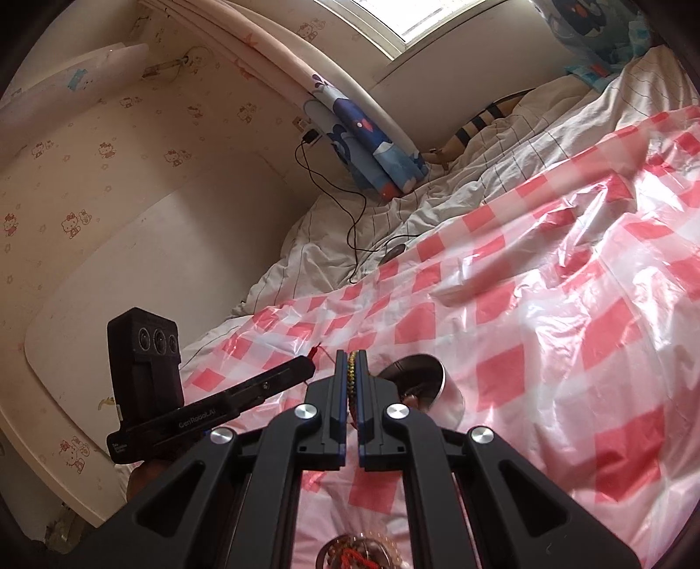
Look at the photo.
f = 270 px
Judge whether pixel (327,476) lies more than 600 millimetres away from the camera. Answer yes or no.
Answer:
No
Find how much deeper pixel (390,77) is than the small metal cup located at (451,394) in this image. [millimetres]
Answer:
The gap is 514 millimetres.
I'd like the distance from the camera to pixel (514,107). [millimetres]
Answer:
Its depth is about 582 millimetres.
distance from camera to pixel (193,364), in millimetres?
Answer:
522 millimetres or so.
dist the small metal cup located at (451,394) to pixel (401,368), in millimetres?
Answer:
The distance is about 76 millimetres.
Pixel (375,461) closer than pixel (470,254)? Answer yes or no.
Answer:
Yes
